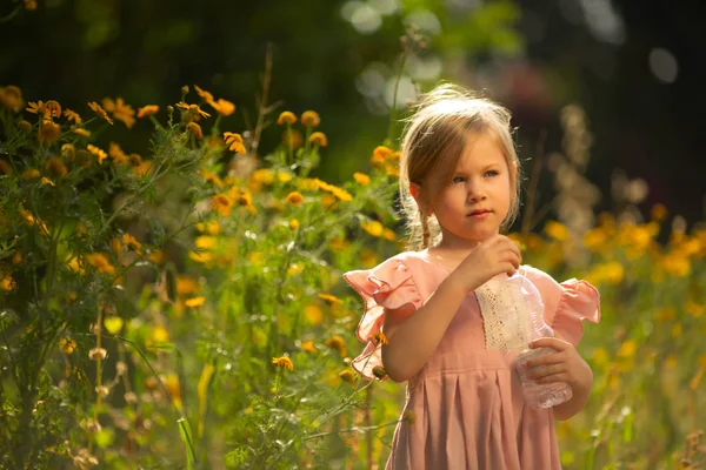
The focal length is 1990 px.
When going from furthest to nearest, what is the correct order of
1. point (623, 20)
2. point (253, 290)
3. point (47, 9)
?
point (623, 20) > point (47, 9) > point (253, 290)

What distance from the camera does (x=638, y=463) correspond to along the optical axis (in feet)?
20.2

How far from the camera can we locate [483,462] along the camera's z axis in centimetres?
406

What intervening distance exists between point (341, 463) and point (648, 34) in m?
22.3

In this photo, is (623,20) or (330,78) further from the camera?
(623,20)

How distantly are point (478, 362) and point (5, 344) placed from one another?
3.28ft

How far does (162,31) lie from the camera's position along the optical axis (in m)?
13.4

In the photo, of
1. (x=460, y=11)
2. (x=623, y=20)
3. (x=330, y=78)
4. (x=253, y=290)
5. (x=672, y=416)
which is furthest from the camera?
(x=623, y=20)

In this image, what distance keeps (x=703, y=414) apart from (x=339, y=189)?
3002mm

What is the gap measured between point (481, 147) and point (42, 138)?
91 centimetres

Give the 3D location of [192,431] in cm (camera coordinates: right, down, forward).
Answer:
(-42, 52, 522)

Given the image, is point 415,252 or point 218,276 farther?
point 218,276

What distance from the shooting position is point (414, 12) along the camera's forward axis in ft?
52.1

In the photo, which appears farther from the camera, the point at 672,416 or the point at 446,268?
the point at 672,416

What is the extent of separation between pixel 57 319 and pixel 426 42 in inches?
71.7

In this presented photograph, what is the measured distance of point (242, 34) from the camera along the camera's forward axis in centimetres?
1396

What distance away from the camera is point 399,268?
4145 millimetres

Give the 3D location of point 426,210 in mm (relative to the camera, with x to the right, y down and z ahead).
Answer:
(163, -53, 4395)

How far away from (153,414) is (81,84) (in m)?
6.16

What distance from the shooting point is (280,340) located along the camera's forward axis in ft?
19.0

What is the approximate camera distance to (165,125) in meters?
11.8

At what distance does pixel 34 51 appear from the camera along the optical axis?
12.4m

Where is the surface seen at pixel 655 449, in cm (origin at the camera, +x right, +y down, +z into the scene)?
(105, 75, 691)
